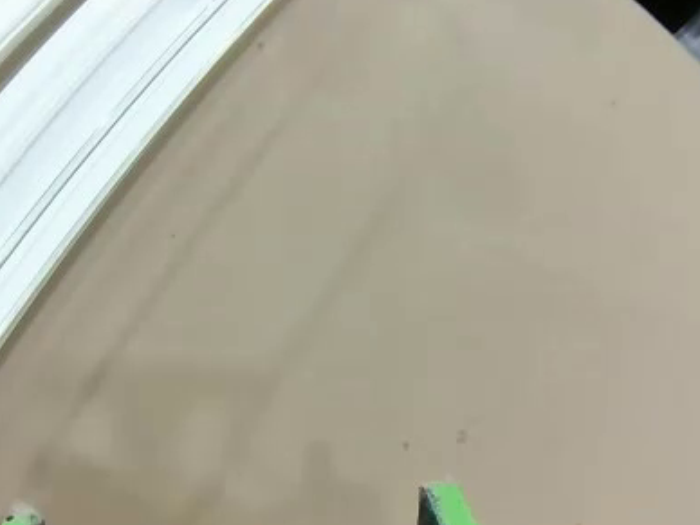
Along the viewing direction, how far away is the point at (506, 417)? Roughly is fine. Tell me briefly.
28 cm from the camera.
In this photo, does the point at (264, 29) lie less than 20 cm from the point the shot was taken from? Write 1 for yes and 0 for no.
0
Distance of the point at (388, 504) relative to the point at (506, 417)? Roughly is fine. Tell me briefly.
I'd say 7 cm.
